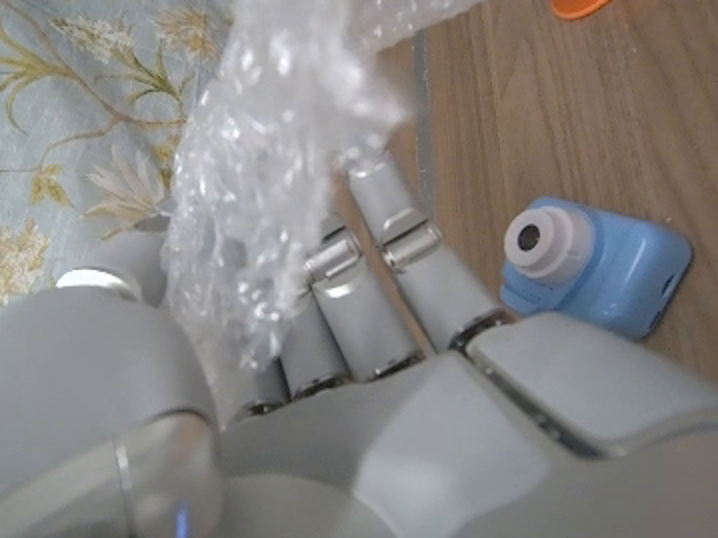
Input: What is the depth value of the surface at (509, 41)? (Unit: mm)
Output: That's 359 millimeters.
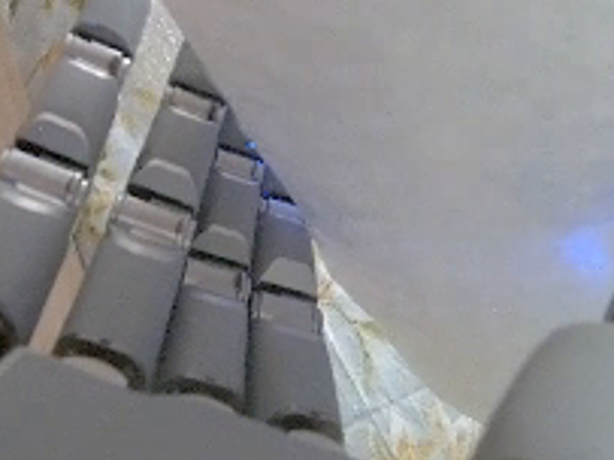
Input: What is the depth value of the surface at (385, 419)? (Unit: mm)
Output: That's 508 millimeters.
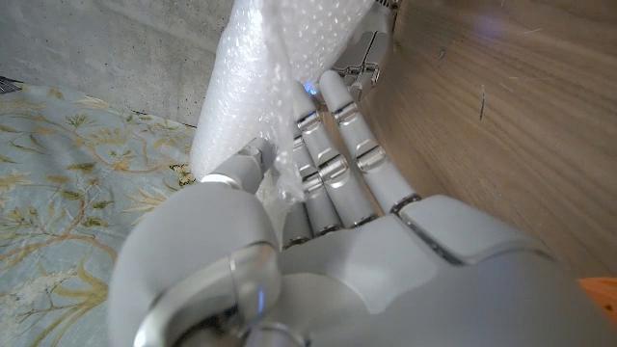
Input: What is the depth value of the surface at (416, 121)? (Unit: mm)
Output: That's 301 millimeters.
